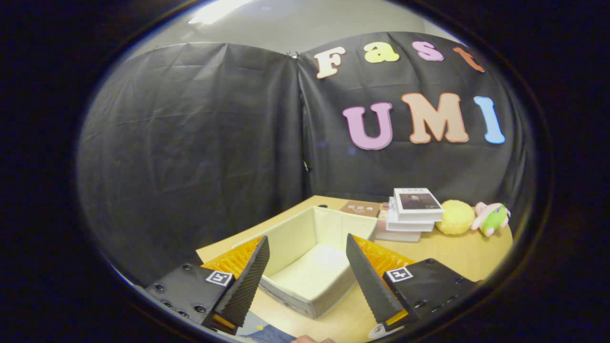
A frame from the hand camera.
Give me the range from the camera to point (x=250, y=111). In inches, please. 32.9 in.
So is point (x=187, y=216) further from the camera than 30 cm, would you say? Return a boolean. True
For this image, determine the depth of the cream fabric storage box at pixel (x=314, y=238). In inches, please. 17.5 in.
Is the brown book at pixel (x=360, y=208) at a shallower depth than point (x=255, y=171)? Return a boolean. True
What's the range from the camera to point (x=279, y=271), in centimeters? 34.7 cm.
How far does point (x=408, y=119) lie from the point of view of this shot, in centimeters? 72.1 cm.
